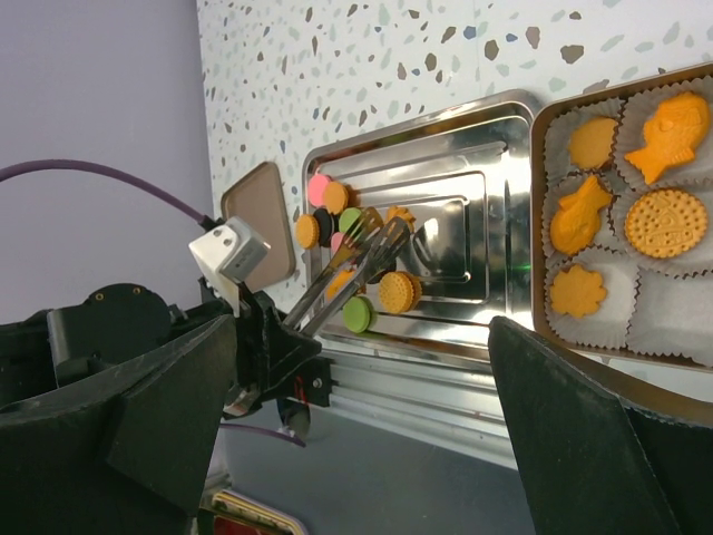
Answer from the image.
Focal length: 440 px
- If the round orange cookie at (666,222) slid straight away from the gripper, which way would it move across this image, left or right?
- right
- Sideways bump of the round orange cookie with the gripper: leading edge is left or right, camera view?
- right
